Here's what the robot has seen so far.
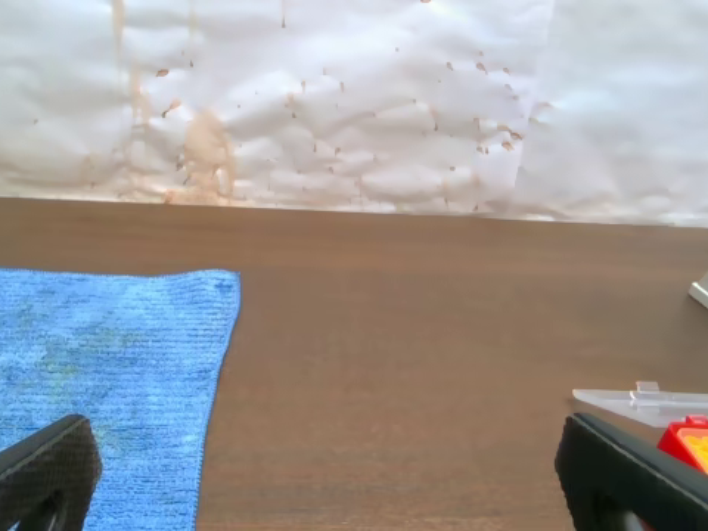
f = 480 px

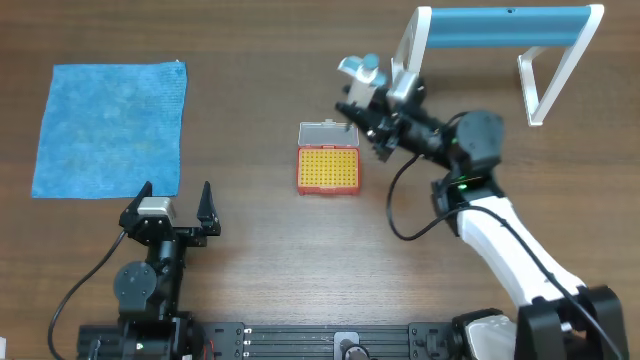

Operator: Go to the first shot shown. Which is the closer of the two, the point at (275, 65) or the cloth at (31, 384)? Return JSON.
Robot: {"value": "cloth at (31, 384)"}
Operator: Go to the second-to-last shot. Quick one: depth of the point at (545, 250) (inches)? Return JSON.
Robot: {"value_in": 22.7}
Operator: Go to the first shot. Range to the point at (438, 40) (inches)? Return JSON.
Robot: {"value_in": 21.6}
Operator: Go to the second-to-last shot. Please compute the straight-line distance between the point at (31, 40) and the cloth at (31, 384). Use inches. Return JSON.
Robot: {"value_in": 15.9}
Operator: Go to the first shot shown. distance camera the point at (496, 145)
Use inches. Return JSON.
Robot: {"value_in": 23.9}
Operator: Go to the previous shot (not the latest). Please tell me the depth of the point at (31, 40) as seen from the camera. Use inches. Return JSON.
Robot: {"value_in": 19.7}
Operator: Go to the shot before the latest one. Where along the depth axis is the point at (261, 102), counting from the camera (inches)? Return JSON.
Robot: {"value_in": 22.0}
